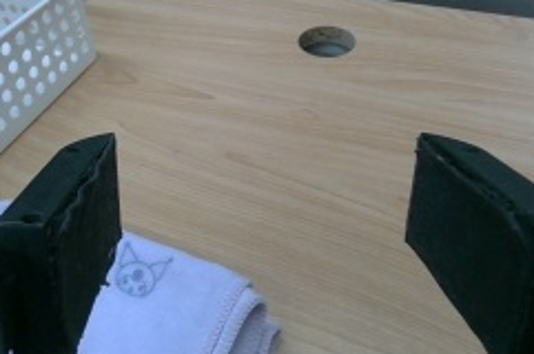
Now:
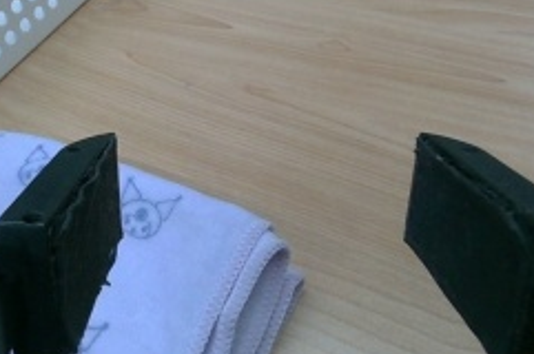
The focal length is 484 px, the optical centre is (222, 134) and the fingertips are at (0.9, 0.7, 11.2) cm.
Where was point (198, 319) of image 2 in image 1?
out of view
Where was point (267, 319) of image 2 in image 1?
out of view
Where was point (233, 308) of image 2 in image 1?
out of view
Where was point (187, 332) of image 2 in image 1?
out of view
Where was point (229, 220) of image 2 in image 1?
[214, 278]
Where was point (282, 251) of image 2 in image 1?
[260, 305]
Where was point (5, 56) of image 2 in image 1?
[9, 128]
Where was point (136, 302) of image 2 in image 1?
out of view
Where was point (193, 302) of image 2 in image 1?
[184, 352]
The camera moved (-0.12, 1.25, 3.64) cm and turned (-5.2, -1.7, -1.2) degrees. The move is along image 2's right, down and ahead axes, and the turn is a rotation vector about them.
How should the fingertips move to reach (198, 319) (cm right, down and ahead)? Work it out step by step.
In image 1: out of view, so can't triangulate
Depth ~ 17.4 cm
Right of the camera = (x - centre x) * depth / focal length = (198 - 222) * 17.4 / 484 = -0.9 cm
Down from the camera = (y - centre y) * depth / focal length = (319 - 134) * 17.4 / 484 = 6.7 cm
Offset = (right, down, depth) - fingertips = (-0.9, 6.7, 17.4) - (0.9, 0.7, 11.2) = (-1.8, 6.0, 6.2) cm
Would closing now pinch that exact spot? no
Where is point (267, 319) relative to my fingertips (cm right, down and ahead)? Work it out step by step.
In image 1: out of view, so can't triangulate
Depth ~ 18.3 cm
Right of the camera = (x - centre x) * depth / focal length = (267 - 222) * 18.3 / 484 = 1.7 cm
Down from the camera = (y - centre y) * depth / focal length = (319 - 134) * 18.3 / 484 = 7.0 cm
Offset = (right, down, depth) - fingertips = (1.7, 7.0, 18.3) - (0.9, 0.7, 11.2) = (0.8, 6.3, 7.1) cm
Would closing now pinch that exact spot? no
